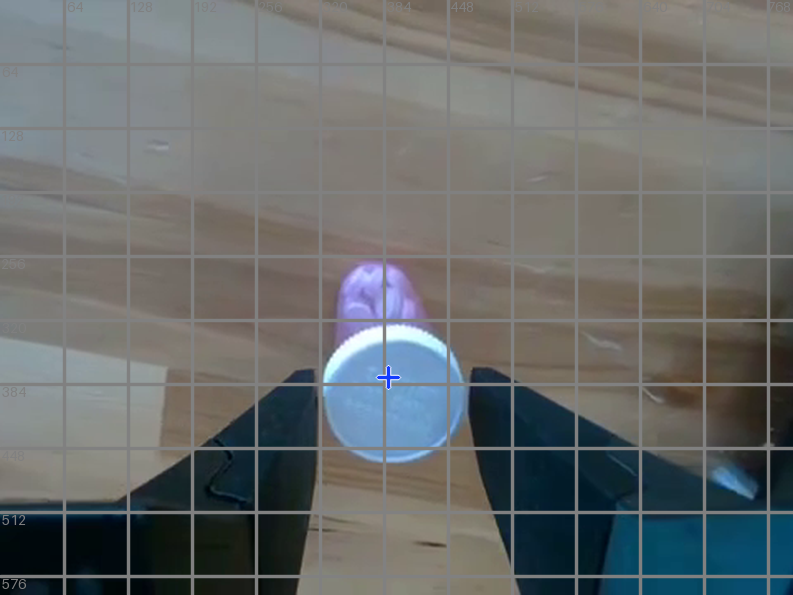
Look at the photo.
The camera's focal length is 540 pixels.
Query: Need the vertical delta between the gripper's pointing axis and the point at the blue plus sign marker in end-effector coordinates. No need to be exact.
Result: up by 9 mm
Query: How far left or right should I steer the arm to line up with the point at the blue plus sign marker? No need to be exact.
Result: left by 4 mm
